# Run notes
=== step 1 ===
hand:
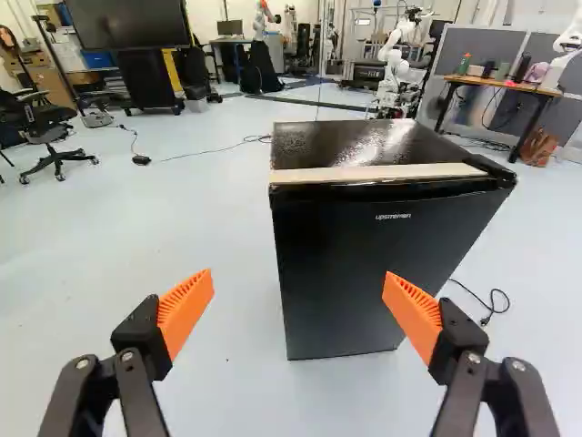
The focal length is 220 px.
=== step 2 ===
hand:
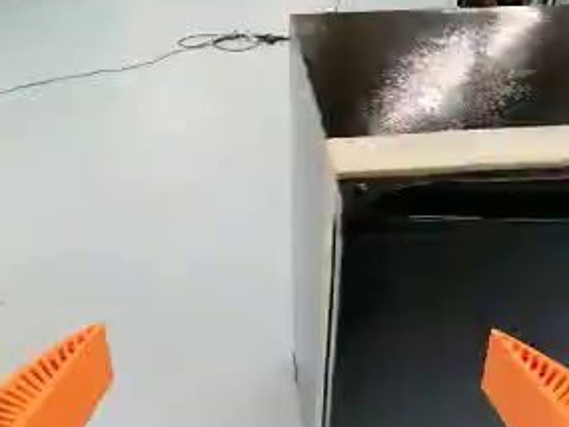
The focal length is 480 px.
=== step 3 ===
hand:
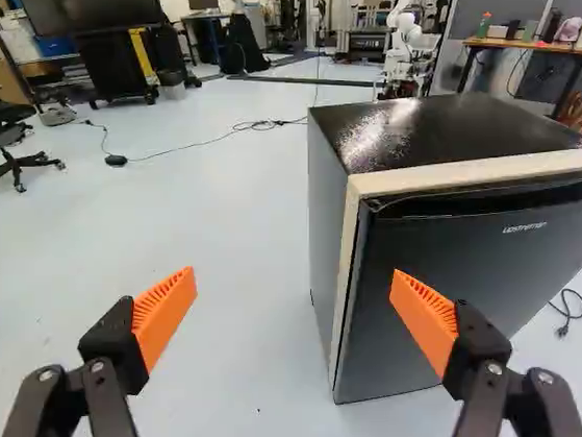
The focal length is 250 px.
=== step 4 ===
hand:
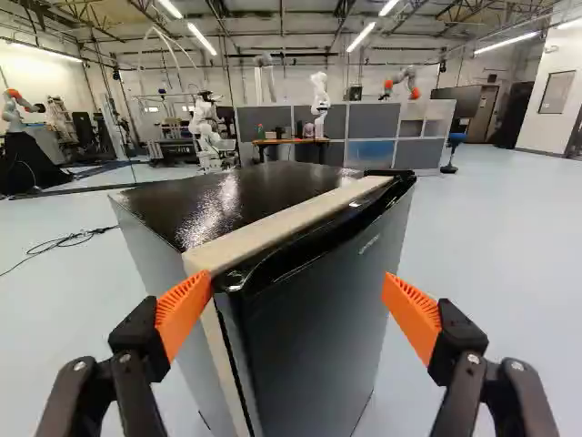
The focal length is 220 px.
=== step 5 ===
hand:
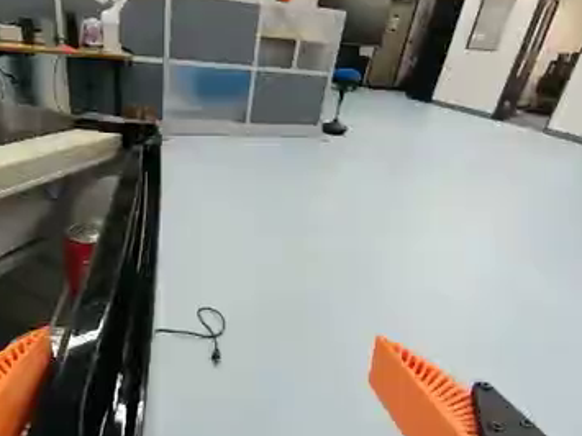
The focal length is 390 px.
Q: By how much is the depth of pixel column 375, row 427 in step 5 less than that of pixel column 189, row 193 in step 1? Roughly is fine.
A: 0.8 meters
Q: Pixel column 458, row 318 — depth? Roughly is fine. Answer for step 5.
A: 1.8 meters
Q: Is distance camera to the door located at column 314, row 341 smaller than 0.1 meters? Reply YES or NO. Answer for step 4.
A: NO
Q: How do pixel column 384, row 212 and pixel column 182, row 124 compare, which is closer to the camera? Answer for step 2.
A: pixel column 384, row 212
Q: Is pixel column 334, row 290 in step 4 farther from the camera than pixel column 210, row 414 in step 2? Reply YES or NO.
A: NO
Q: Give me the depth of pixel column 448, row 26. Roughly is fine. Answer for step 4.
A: 7.1 meters
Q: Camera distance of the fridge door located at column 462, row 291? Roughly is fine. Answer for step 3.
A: 0.4 meters
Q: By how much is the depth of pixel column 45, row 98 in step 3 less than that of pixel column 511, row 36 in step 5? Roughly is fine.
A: 3.8 meters
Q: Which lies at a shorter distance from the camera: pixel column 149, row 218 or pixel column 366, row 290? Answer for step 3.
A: pixel column 366, row 290
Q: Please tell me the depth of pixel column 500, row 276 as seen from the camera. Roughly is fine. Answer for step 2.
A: 0.4 meters
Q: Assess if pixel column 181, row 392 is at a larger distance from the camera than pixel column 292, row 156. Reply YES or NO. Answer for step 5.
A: NO
